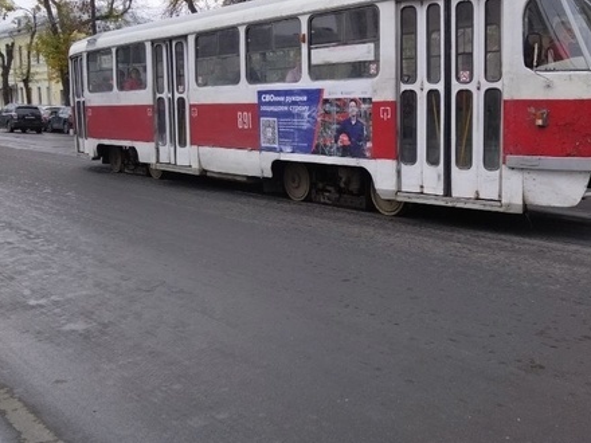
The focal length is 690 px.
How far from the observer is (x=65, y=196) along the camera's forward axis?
12.4 m

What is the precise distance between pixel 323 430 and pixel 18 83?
268 feet

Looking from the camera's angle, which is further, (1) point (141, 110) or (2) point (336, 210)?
(1) point (141, 110)

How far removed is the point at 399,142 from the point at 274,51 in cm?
297

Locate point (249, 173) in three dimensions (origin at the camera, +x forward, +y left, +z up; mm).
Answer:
(11726, 760, 805)

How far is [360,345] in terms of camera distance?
480 cm

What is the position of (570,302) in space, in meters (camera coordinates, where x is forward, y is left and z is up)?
(5.46, -2.23, -0.66)

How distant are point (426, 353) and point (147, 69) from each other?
11.0m

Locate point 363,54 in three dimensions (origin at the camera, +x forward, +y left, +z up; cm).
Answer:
(922, -92, 226)

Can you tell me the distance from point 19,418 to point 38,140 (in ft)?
97.0

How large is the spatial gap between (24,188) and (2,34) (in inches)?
2890

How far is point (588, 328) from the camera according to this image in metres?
4.88

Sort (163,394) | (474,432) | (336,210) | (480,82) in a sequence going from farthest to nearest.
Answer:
(336,210) > (480,82) > (163,394) > (474,432)

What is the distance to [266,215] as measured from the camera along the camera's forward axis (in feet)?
32.9

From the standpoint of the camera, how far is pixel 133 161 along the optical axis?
15.7 meters

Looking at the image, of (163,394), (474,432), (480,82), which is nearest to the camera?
(474,432)

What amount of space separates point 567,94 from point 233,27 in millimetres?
6137

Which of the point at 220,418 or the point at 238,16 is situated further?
the point at 238,16

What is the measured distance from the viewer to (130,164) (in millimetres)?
15799

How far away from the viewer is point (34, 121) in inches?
1622

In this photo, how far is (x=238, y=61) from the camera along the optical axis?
11549 millimetres

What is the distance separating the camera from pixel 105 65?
1582 centimetres

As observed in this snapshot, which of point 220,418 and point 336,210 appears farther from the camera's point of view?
point 336,210
